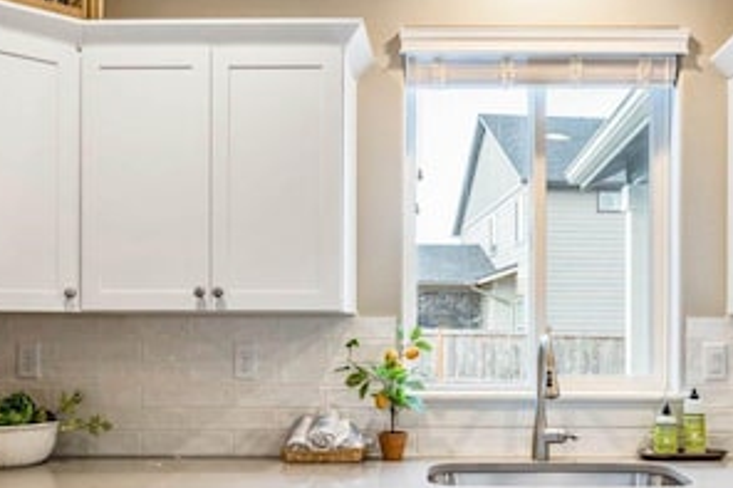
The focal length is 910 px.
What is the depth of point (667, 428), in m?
2.77
